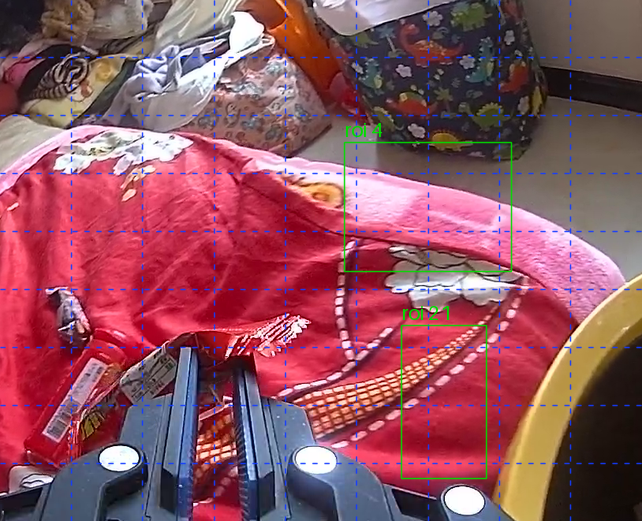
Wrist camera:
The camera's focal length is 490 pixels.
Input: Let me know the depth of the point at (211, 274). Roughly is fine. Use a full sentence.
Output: The point at (211, 274) sits 338 mm from the camera.
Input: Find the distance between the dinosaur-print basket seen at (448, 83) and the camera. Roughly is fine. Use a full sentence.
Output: The dinosaur-print basket seen at (448, 83) has a depth from the camera of 1055 mm.
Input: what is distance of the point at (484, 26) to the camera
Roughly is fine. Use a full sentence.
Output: The picture puts the point at (484, 26) at a depth of 950 mm.
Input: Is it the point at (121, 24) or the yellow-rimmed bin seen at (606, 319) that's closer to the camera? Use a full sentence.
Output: In the depth comparison of the point at (121, 24) and the yellow-rimmed bin seen at (606, 319), the closer one is the yellow-rimmed bin seen at (606, 319).
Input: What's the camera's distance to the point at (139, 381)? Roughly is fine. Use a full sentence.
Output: From the viewpoint of this photo, the point at (139, 381) is 132 mm away.
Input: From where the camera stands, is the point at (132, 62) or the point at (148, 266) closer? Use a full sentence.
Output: In this photo, of the point at (132, 62) and the point at (148, 266), the one closer to the camera is the point at (148, 266).
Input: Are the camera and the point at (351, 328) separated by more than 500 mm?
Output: No.
